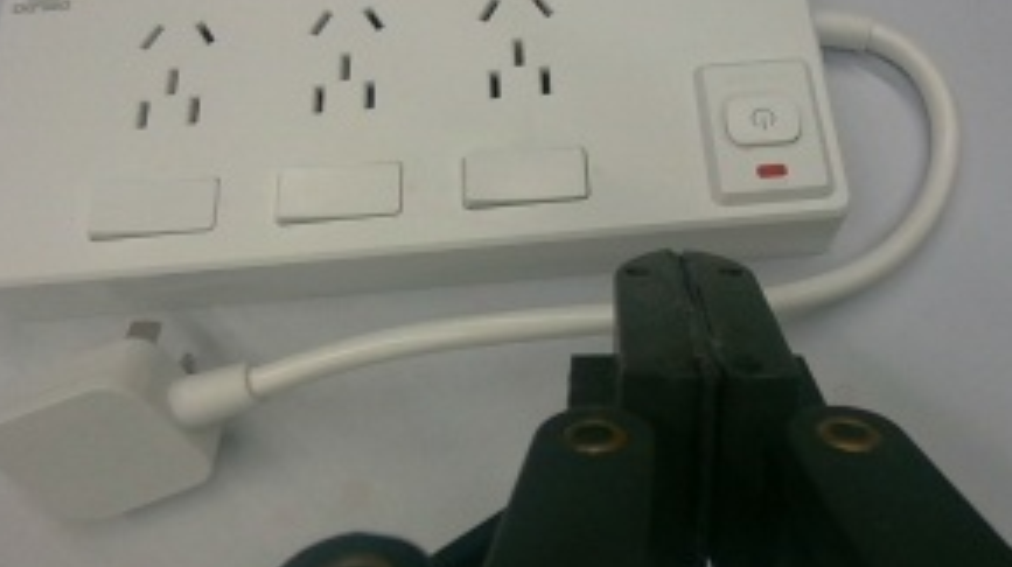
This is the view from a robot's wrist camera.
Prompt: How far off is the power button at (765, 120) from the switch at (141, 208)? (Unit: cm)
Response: Best guess: 15.1 centimeters.

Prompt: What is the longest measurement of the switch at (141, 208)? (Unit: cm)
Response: It comes to about 3.0 centimeters.

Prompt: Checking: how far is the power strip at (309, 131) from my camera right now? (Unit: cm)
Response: It's roughly 18.8 centimeters from the lens.

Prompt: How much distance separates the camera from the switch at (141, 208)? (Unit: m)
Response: Approximately 0.181 meters.

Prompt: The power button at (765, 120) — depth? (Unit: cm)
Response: About 18.4 centimeters from the camera.

